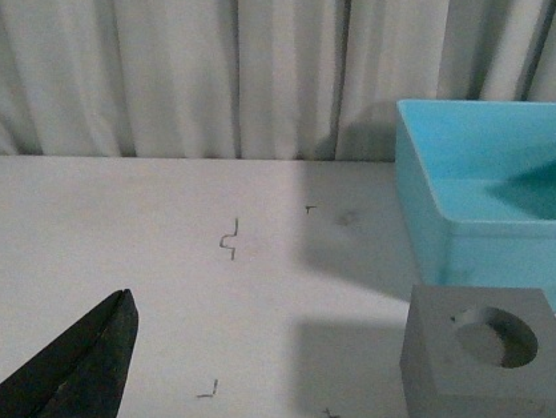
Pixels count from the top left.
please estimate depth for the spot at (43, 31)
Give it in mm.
573 millimeters
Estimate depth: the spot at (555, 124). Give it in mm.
594 millimeters
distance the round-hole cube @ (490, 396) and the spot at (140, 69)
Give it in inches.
19.3 inches
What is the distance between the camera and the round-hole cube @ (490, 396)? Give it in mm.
291 millimeters
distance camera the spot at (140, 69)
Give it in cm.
60.4 centimeters
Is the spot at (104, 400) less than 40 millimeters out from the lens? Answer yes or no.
No
